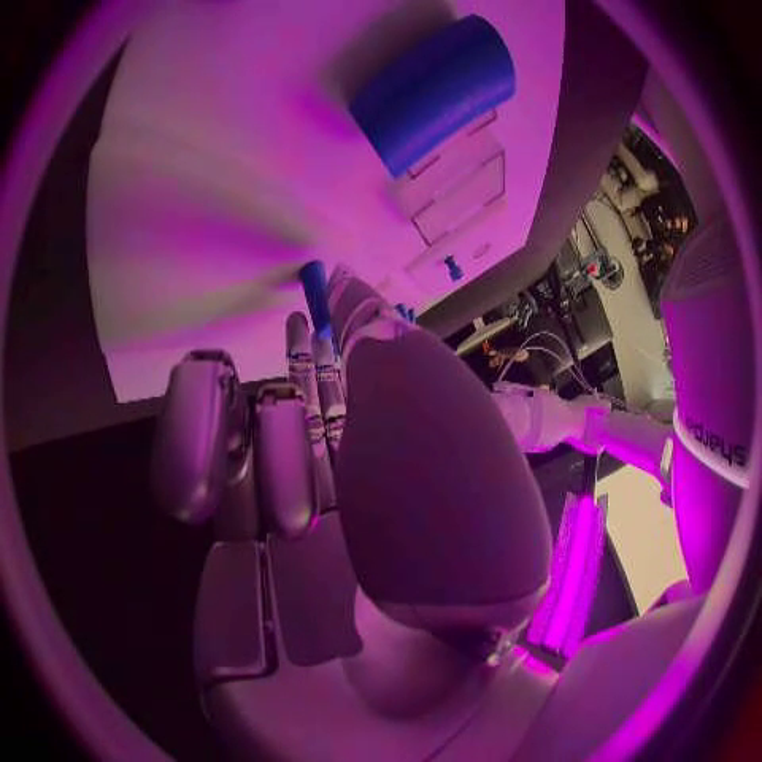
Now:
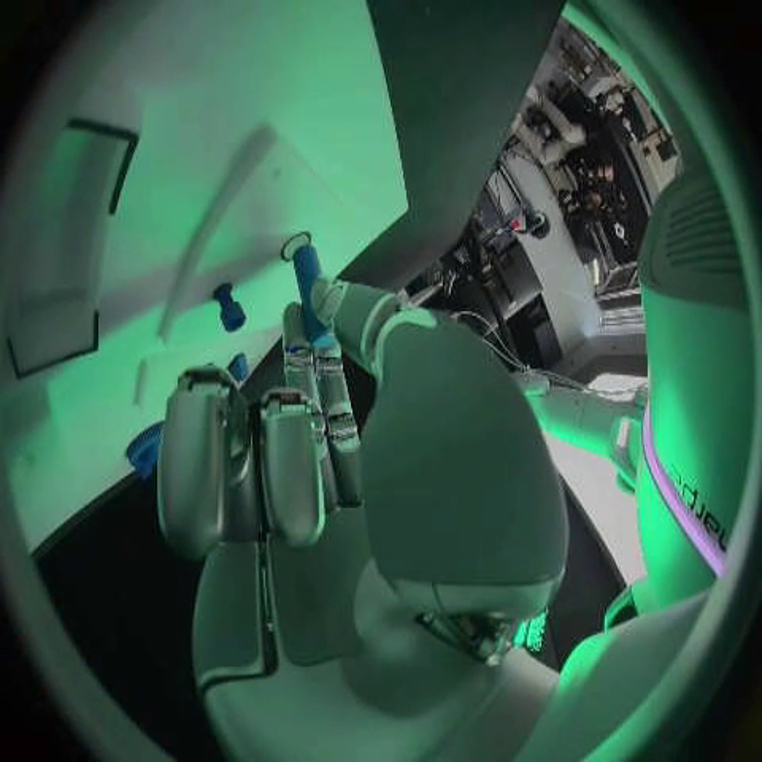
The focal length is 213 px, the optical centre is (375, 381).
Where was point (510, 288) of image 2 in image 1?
[582, 331]
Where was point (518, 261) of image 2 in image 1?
[592, 306]
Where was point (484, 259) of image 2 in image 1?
[564, 296]
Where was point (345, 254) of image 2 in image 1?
[486, 265]
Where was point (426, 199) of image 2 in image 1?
[534, 240]
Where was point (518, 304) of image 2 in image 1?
[589, 348]
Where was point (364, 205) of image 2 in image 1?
[509, 238]
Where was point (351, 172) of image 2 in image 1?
[513, 220]
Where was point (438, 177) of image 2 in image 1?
[545, 227]
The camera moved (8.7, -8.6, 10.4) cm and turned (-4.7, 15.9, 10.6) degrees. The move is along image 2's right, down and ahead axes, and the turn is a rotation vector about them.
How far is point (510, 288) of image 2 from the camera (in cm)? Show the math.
Same point in image 1: (582, 331)
Lens distortion: too large to triangulate
Depth by eye ≈ 118.0 cm
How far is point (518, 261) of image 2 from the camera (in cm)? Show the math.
Same point in image 1: (592, 306)
Lens distortion: too large to triangulate
Depth by eye ≈ 110.0 cm
